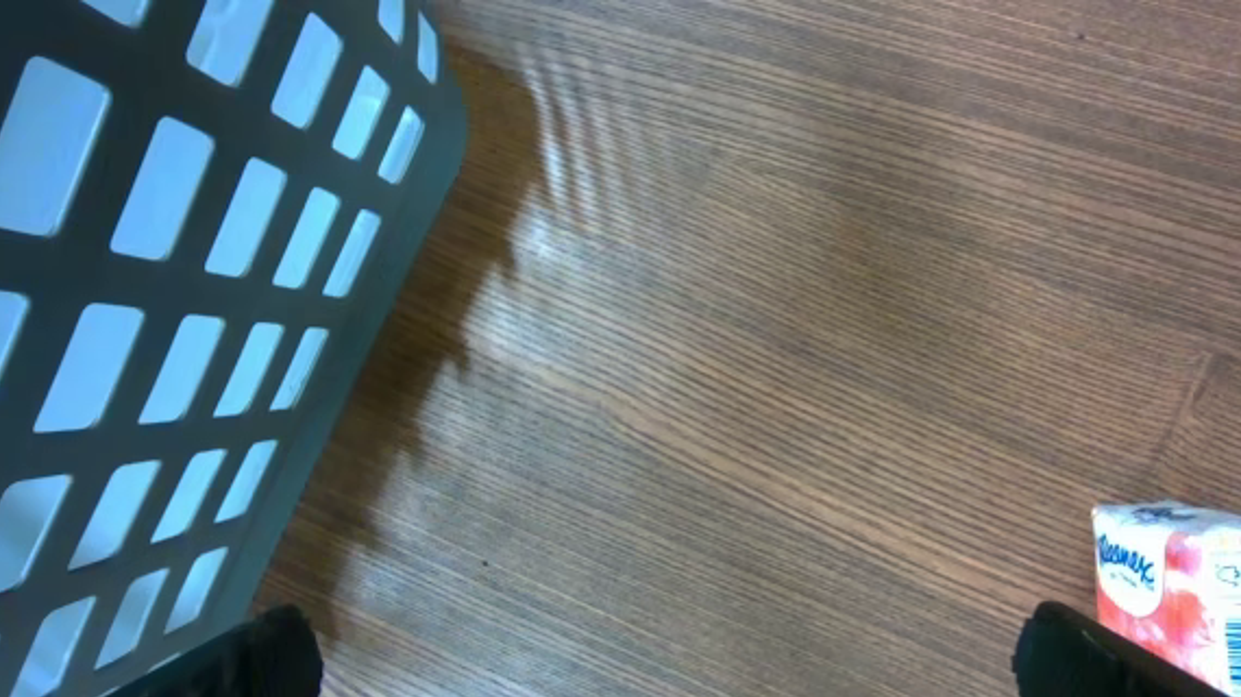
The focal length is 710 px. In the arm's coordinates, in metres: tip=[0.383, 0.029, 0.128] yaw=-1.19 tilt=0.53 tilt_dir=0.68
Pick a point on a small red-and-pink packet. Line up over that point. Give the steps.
Small red-and-pink packet: at (1209, 576)
Where the gripper would land: (740, 519)
Error right in the picture ≈ 0.113 m
Error up in the picture ≈ -0.004 m
Picture right, in the arm's axes = (cos(yaw), sin(yaw)) = (cos(-1.19), sin(-1.19)) = (0.372, -0.928)
Picture up, in the arm's axes = (-sin(yaw), cos(yaw)) = (0.928, 0.372)
Move = error right · picture right + error up · picture up = 0.113 · (0.372, -0.928) + (-0.004) · (0.928, 0.372) = (0.038, -0.106) m
Goal = tip + move = (0.383, 0.029) + (0.038, -0.106) = (0.421, -0.077) m
Length of the move = √(0.038² + (-0.106)²) = 0.113 m
Lined up to begin with (within 0.02 m)? 0.113 ≥ 0.02, so no
